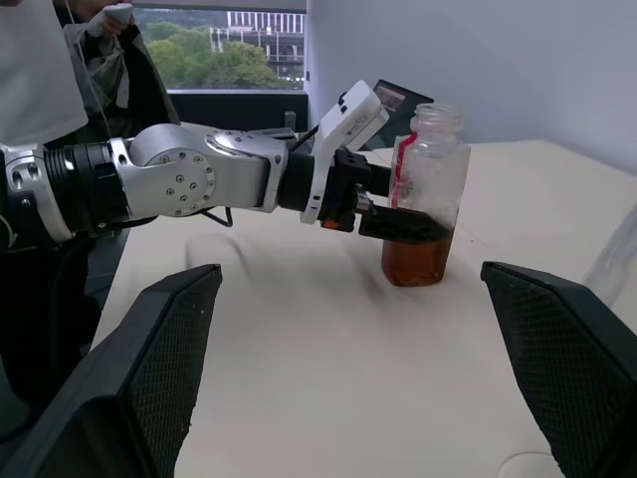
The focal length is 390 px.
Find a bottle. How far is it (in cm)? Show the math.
Location: (430, 163)
Edges: (409, 285), (440, 105)
Size in the image = sqrt((440 - 409)^2 + (285 - 105)^2) = 183 px
True size: about 16.3 cm
Depth = focal length * true size / size in the image = 390 * 16.3 / 183 = 34.7 cm
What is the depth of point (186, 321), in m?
0.078
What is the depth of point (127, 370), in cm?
5.9
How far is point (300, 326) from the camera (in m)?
0.321
